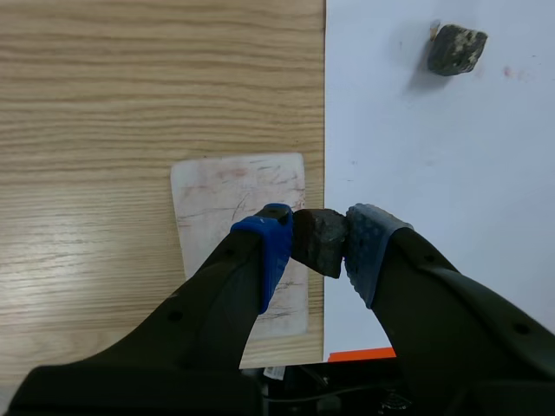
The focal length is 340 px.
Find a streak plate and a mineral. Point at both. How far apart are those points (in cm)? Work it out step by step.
Streak plate: pixel (234, 203), depth ≈ 16.2 cm
Mineral: pixel (316, 239), depth ≈ 14.1 cm
Difference across the image ≈ 4.0 cm
Depth difference = 16.2 − 14.1 = 2.1 cm
Distance = √(difference across the image² + depth difference²) = √(4.0² + 2.1²) = 4.5 cm
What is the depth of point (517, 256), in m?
0.196
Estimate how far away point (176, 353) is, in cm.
6.9
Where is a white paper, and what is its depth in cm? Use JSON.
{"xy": [434, 156], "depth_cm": 17.3}
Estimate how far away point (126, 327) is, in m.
0.192
